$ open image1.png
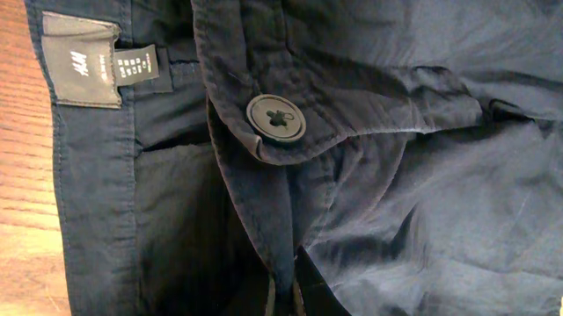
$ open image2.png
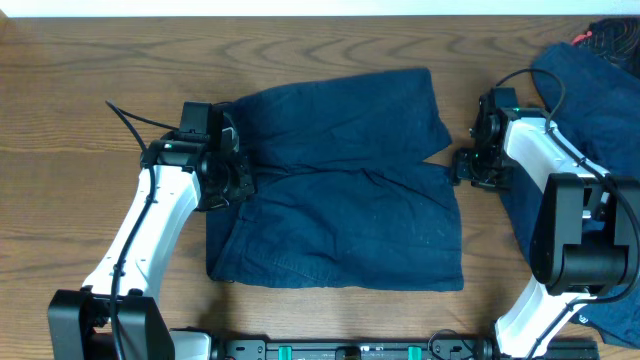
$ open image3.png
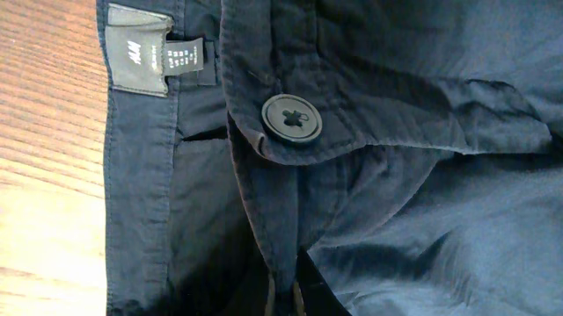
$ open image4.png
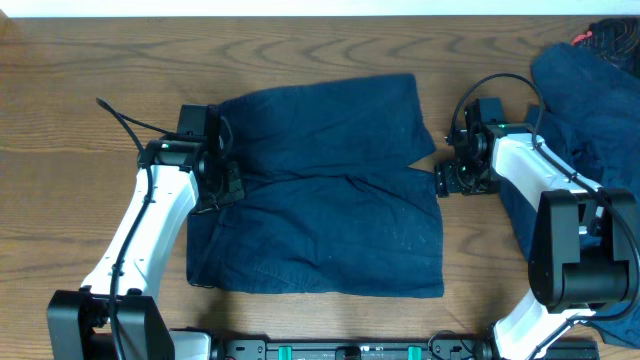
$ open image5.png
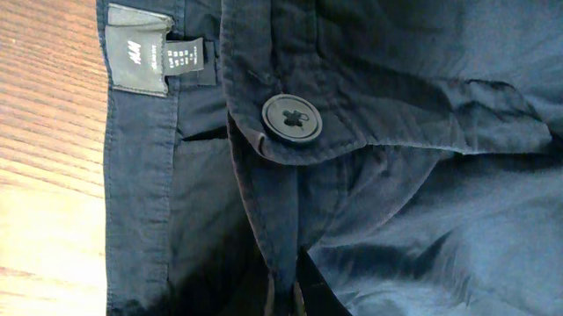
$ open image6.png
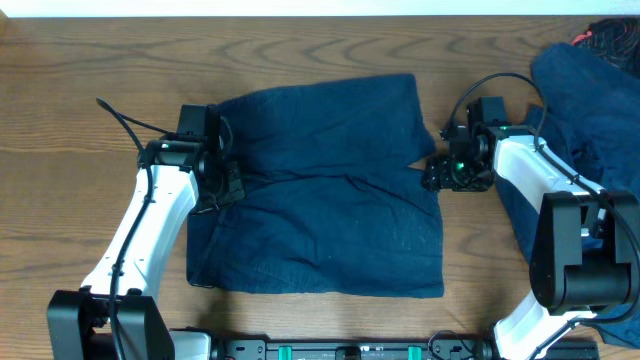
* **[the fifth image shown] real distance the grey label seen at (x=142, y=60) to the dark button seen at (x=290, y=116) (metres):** 0.08
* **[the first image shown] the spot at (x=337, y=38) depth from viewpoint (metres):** 0.16
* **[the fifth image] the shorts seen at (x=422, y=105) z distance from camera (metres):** 0.17
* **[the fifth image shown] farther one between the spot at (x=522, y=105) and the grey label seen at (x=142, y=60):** spot at (x=522, y=105)
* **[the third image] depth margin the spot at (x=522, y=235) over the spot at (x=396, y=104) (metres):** 0.04
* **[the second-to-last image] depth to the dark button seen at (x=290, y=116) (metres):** 0.15
